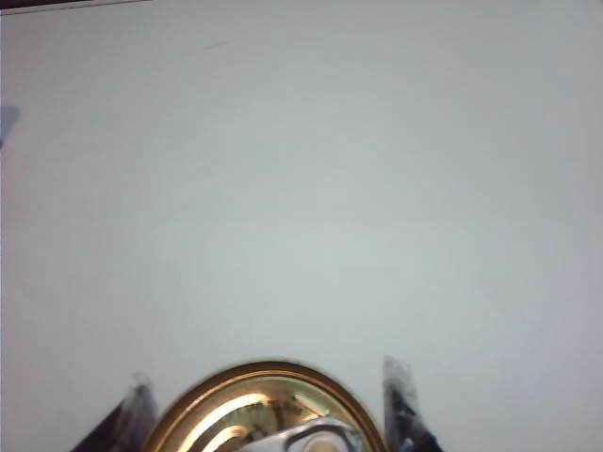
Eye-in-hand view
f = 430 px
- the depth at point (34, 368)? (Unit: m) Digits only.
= 0.184
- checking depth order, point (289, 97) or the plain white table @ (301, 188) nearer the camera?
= plain white table @ (301, 188)
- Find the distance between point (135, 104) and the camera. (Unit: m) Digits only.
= 0.321
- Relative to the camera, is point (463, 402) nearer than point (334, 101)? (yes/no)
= yes
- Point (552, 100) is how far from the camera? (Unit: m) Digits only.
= 0.259
